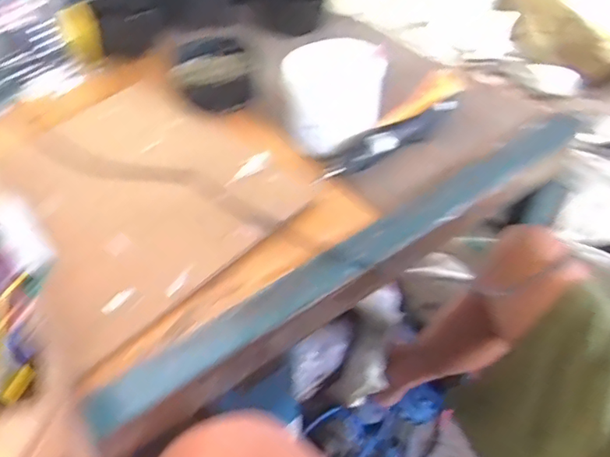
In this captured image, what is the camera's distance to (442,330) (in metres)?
0.902

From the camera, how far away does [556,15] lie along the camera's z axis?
200.8 cm

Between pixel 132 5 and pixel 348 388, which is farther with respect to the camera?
pixel 348 388

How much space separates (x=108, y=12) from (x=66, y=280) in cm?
50.4

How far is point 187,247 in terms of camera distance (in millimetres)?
564

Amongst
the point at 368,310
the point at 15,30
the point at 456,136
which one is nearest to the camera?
the point at 456,136

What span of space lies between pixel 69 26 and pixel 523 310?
756 mm

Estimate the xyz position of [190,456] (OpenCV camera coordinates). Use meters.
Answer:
(-0.083, 0.164, 0.390)

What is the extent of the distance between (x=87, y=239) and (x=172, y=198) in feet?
0.322

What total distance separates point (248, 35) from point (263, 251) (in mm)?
408

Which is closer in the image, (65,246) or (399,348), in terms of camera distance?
(65,246)

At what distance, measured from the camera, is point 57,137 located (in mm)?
549

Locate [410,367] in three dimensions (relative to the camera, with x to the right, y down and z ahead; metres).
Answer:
(0.201, 0.266, 1.071)

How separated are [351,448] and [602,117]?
1.075m

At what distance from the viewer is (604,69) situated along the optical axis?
71.10 inches

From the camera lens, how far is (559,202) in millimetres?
1512

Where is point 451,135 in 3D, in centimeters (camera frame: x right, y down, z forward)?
(18.2, -11.7, 70.1)

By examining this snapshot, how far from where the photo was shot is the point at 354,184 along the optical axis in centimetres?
64.6

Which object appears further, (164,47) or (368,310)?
(368,310)

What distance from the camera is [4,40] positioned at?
78.0cm

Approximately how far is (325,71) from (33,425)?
19.04 inches

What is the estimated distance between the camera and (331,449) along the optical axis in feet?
3.724

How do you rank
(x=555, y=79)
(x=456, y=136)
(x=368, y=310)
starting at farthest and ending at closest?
(x=555, y=79)
(x=368, y=310)
(x=456, y=136)
